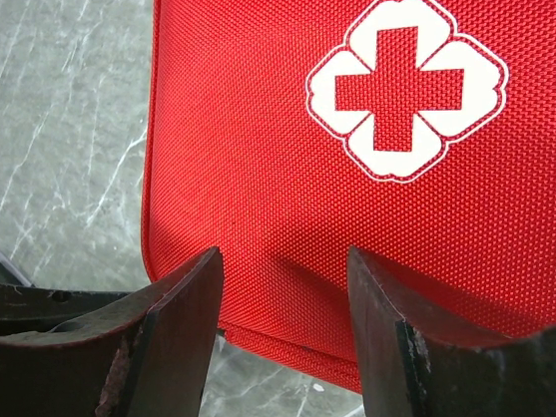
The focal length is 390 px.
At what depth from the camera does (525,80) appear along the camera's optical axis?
11.1 cm

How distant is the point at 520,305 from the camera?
0.12 m

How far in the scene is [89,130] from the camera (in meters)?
0.39

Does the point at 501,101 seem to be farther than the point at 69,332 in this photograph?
Yes

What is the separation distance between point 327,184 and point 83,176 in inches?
13.22

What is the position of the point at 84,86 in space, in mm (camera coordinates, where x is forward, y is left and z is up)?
(393, 190, 120)

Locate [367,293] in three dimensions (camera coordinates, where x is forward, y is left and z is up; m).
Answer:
(0.103, -0.024, -0.023)

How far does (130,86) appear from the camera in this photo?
14.03 inches

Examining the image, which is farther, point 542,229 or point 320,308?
point 320,308

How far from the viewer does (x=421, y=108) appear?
127 millimetres

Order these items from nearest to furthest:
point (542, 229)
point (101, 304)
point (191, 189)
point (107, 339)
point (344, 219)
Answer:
point (107, 339), point (542, 229), point (344, 219), point (191, 189), point (101, 304)

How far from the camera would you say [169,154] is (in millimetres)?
194

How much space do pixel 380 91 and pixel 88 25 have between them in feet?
1.17

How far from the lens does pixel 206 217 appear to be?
7.20 inches

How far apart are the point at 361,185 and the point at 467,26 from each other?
6.0cm

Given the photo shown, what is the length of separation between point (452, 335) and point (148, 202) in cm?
17.3

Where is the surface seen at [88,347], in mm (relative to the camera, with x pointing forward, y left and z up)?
(59, 28, -20)

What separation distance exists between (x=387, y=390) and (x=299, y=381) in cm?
21.9

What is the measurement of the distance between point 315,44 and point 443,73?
4.9cm

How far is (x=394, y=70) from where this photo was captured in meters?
0.13

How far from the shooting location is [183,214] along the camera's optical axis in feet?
0.63

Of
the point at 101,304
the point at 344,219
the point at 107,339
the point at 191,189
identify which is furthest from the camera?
the point at 101,304

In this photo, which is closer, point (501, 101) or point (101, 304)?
point (501, 101)
